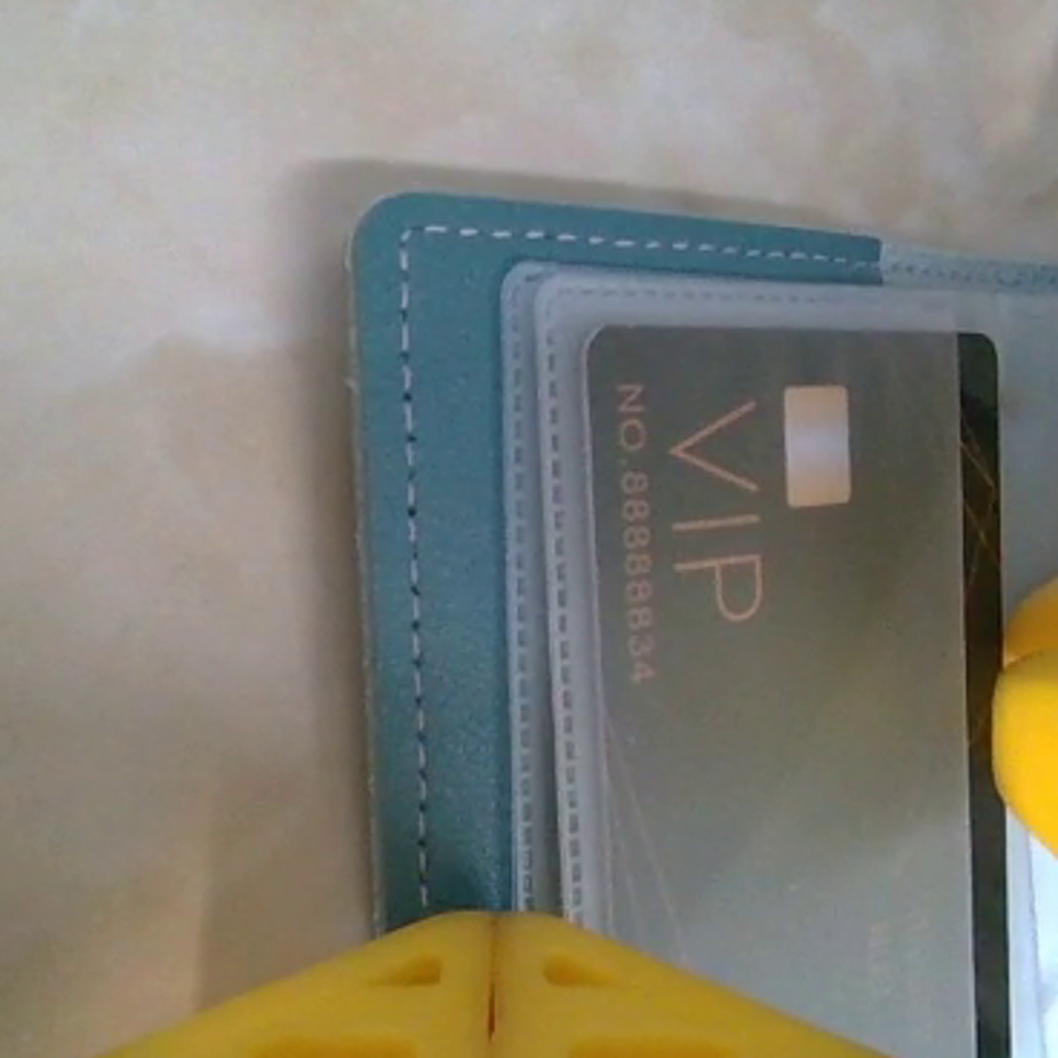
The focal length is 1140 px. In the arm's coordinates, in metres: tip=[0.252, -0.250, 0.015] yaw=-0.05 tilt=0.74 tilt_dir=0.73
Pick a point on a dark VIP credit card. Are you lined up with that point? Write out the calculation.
Dark VIP credit card: at (789, 694)
Where the gripper would land if lowered vertically: (466, 959)
Offset right in the image: about 0.027 m
Offset up in the image: about 0.022 m
Image right, in the arm's axes = (cos(yaw), sin(yaw)) = (cos(-0.05), sin(-0.05)) = (0.999, -0.050)
Image up, in the arm's axes = (-sin(yaw), cos(yaw)) = (0.050, 0.999)
Move = offset right * image right + offset up * image up = 0.027 * (0.999, -0.050) + 0.022 * (0.050, 0.999) = (0.028, 0.021) m
Target = tip + move = (0.252, -0.250) + (0.028, 0.021) = (0.280, -0.229) m
Length of the move = sqrt(0.028^2 + 0.021^2) = 0.035 m
Lined up (within 0.02 m)? 0.035 >= 0.02, so no
